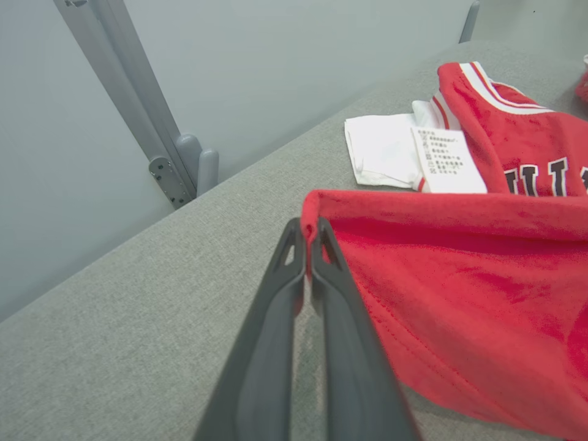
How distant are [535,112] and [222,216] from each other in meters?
0.291

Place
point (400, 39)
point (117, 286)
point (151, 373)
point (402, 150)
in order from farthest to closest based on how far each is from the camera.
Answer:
point (400, 39), point (402, 150), point (117, 286), point (151, 373)

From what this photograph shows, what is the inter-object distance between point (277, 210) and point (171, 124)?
0.351 metres

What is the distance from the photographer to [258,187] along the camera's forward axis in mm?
282

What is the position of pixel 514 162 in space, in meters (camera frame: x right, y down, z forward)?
(0.178, -0.047, 0.235)

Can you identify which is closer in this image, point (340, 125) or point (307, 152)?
point (307, 152)

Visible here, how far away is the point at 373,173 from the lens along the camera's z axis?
25.7 centimetres

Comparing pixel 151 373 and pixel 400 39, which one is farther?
pixel 400 39

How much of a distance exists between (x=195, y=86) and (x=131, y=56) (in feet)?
0.345

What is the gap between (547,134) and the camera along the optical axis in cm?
23.7

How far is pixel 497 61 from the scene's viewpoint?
40.2 centimetres

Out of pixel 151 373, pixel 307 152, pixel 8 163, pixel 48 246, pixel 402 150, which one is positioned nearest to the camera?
pixel 151 373

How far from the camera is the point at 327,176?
0.905 ft

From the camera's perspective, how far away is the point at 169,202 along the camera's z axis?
58.9 cm

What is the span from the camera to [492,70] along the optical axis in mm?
383

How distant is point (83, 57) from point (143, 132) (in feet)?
0.433

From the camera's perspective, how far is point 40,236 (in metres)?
0.457

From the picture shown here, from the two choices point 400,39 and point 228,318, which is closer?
point 228,318

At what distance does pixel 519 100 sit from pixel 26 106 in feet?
1.790

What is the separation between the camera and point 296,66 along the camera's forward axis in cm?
59.6

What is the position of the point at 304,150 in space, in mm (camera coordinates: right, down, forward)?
(11, -75, 314)

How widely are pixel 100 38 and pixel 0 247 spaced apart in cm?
33.6

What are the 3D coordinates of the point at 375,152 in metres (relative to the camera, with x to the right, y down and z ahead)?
(0.076, -0.064, 0.279)
